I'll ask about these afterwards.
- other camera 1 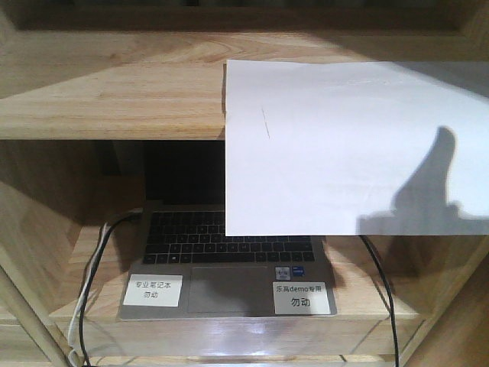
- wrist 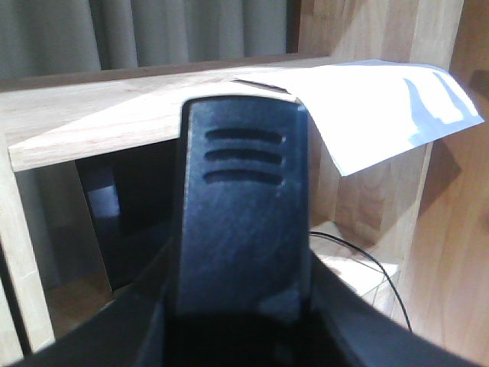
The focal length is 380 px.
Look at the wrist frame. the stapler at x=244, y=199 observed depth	8.4cm
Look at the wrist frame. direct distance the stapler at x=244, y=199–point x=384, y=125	37.8cm
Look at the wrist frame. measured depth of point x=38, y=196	60.9cm
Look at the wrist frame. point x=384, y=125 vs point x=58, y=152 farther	point x=384, y=125
